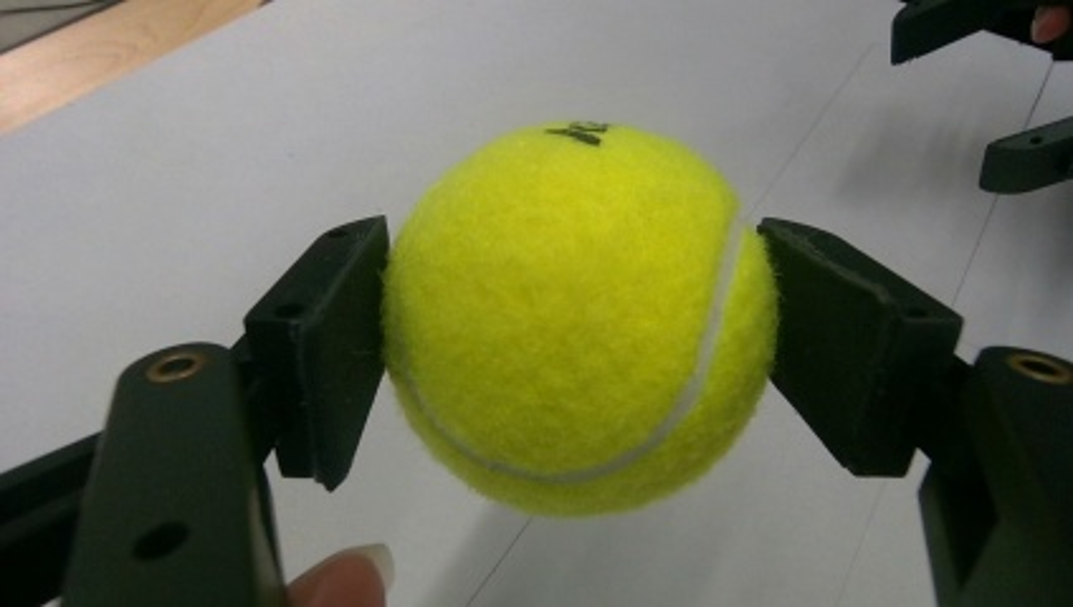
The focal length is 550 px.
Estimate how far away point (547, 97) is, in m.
0.295
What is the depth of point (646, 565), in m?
0.176
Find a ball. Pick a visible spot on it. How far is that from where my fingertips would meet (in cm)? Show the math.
Where the fingertips would meet: pixel (560, 280), depth ≈ 10.8 cm
Ball: pixel (575, 309), depth ≈ 5.9 cm
Forward = object depth - fingertip depth = 5.9 - 10.8 = -4.9 cm
Right of the fingertips ≈ 0.0 cm
Down from the fingertips ≈ 0.5 cm
Total distance = √(forward² + right² + down²) = √((-4.9)² + 0.0² + 0.5²) = 4.9 cm
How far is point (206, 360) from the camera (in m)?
0.074
